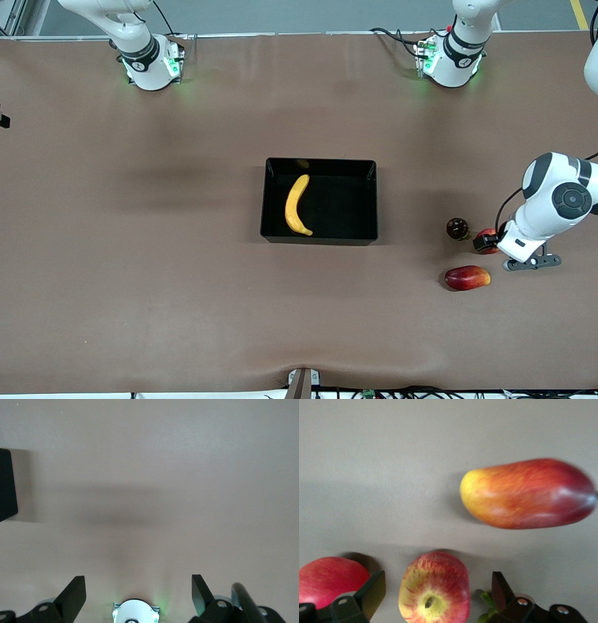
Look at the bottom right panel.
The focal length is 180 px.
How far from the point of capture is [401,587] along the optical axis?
0.162 m

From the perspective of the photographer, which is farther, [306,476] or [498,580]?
[306,476]

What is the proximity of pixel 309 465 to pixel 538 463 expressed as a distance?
25.3 cm

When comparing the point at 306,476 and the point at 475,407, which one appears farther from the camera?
the point at 306,476

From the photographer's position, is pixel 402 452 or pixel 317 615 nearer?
pixel 317 615

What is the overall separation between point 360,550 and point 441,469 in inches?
5.52

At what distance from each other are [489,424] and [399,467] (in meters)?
0.111

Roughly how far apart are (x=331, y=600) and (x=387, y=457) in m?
0.155

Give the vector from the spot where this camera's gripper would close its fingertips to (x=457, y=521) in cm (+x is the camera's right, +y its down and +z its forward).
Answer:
(1.9, -5.2, 4.6)

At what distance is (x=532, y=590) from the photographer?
211 millimetres

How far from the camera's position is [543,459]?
6.13 inches

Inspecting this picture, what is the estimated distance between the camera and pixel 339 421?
0.209 metres

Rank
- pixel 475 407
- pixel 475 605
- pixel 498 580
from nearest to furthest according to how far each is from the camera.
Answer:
1. pixel 498 580
2. pixel 475 407
3. pixel 475 605

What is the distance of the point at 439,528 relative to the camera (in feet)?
0.698

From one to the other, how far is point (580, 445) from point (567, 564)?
13.3cm

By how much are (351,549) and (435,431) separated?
17.5cm

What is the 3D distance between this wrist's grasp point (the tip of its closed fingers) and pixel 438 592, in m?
0.011

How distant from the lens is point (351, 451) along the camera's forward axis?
211 millimetres

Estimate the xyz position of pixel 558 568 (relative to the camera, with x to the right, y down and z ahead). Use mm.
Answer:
(125, 65, 206)

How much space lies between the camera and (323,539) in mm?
224

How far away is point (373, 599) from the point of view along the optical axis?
0.128 metres

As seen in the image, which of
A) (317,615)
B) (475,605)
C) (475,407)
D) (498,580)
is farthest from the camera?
(475,605)

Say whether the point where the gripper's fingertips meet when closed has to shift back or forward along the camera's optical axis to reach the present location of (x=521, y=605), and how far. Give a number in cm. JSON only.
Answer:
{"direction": "back", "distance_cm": 6.3}

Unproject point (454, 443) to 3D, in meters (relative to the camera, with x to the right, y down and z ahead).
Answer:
(0.005, -0.078, 0.202)

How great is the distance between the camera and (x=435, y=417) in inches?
7.90

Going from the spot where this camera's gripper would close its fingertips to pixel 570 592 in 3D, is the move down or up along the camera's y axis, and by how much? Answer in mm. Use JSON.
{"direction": "down", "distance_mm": 29}

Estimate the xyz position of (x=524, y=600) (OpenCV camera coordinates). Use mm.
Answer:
(44, 51, 105)
